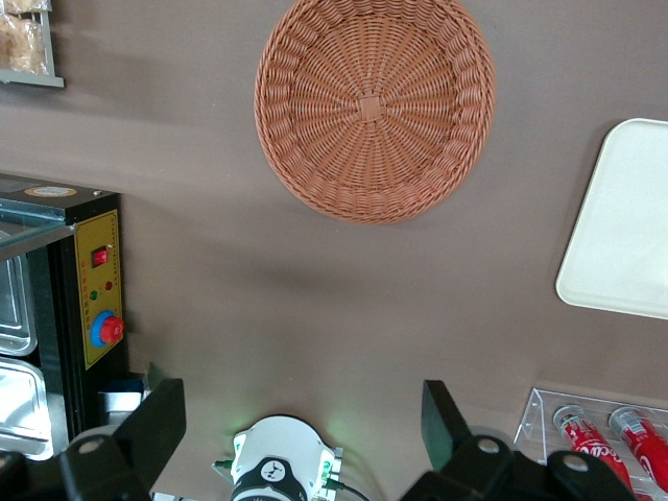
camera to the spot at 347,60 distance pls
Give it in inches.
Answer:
Somewhere near 20.3 in.
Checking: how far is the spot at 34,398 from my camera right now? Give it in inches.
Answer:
Its depth is about 24.9 in.
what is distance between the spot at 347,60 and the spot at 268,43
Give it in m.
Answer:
Roughly 0.101 m in a straight line.
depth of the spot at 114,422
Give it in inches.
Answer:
The depth is 26.8 in.
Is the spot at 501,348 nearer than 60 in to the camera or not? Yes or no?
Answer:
Yes
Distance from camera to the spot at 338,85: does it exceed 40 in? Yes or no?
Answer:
No
